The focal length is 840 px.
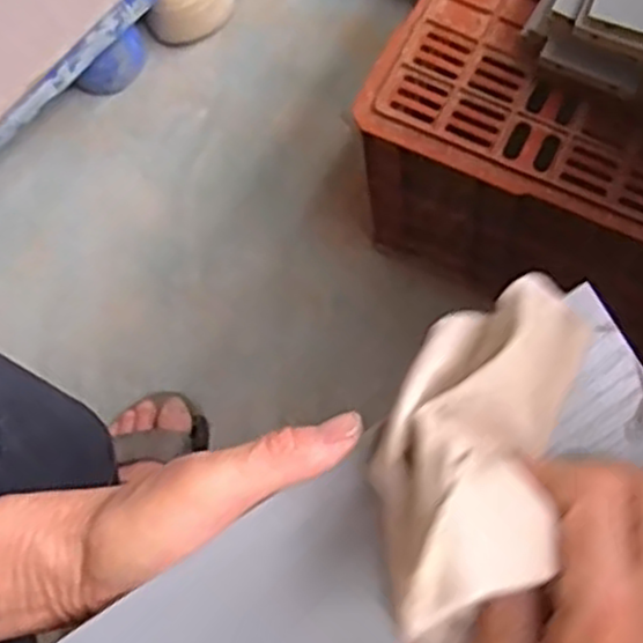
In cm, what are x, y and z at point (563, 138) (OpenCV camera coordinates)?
(20.0, -15.1, 68.4)

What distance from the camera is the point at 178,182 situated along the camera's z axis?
0.986m

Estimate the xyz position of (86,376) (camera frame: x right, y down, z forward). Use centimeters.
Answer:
(-23.4, 5.9, 90.9)

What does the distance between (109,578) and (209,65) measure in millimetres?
791

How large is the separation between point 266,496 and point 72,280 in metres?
0.684

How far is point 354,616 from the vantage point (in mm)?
331

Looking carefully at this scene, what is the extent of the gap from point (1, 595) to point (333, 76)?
0.770 meters

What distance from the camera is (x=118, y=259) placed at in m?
0.966

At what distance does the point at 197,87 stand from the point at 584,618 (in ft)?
2.846

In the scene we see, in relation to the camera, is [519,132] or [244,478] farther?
[519,132]

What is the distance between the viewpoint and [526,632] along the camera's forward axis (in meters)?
0.283

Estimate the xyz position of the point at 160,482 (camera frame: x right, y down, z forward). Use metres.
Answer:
(-0.059, 0.062, 0.328)

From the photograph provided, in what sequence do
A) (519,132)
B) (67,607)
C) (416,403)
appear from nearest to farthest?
(416,403) → (67,607) → (519,132)

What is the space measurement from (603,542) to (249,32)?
0.881 metres

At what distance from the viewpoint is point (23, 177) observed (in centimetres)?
102.4

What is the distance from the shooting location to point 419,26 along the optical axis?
731 millimetres

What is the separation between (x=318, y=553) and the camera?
333 mm

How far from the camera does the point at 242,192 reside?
96.4 centimetres

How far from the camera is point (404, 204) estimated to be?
0.811 m

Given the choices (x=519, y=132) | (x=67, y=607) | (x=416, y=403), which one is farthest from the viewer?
(x=519, y=132)

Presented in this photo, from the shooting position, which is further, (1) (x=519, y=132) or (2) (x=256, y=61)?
(2) (x=256, y=61)

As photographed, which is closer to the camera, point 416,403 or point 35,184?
point 416,403

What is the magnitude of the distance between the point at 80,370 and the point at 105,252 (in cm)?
13.8
